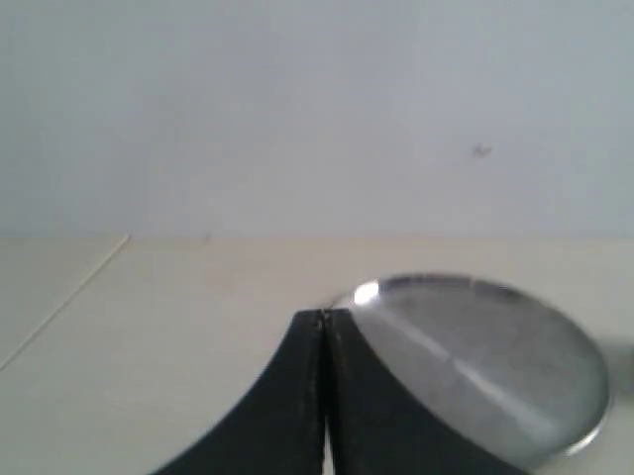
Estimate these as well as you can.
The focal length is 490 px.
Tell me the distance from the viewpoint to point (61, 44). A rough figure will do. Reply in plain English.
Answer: Looks like 631 millimeters.
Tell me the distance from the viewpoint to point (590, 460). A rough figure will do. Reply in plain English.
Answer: Looks like 363 millimeters.
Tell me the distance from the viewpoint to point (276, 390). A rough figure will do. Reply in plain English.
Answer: Looks like 81 millimeters.
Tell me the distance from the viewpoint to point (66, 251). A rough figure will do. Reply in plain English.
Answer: Looks like 713 millimeters.
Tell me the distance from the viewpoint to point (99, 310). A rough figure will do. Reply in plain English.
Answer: Looks like 568 millimeters.
